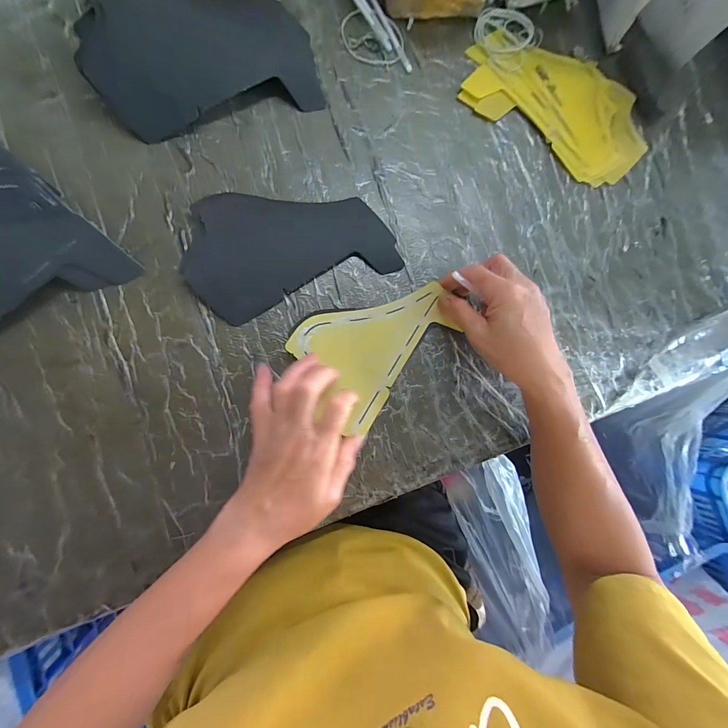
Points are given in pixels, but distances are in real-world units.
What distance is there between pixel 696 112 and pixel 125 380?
69.5cm

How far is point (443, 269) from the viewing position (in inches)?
13.88

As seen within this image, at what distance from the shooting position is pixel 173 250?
0.308m

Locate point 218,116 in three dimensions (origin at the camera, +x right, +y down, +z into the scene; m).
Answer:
(-0.140, -0.238, 0.324)

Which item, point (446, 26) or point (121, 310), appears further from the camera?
point (446, 26)

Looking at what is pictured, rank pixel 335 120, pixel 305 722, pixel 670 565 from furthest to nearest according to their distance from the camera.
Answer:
pixel 670 565
pixel 335 120
pixel 305 722

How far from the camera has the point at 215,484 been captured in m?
0.303

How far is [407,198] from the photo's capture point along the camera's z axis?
35.2 centimetres

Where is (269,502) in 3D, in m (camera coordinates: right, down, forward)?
(-0.070, 0.102, 0.248)

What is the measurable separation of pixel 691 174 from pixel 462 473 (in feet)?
1.842

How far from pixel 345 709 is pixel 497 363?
0.257 metres

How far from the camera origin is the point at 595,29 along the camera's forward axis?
15.47 inches

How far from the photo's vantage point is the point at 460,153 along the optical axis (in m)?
0.364

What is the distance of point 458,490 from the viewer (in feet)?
2.278

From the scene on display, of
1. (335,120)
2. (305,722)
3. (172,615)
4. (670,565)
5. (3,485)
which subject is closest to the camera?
(305,722)

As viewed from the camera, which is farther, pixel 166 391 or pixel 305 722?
pixel 166 391

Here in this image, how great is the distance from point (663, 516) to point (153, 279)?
0.871 metres

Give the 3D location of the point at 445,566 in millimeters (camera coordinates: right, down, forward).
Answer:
(88, 220, 367)

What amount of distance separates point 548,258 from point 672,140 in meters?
0.222

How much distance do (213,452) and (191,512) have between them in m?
0.054

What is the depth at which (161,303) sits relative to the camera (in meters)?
0.305

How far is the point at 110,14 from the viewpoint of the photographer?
28.4cm

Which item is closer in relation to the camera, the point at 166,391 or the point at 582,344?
the point at 166,391
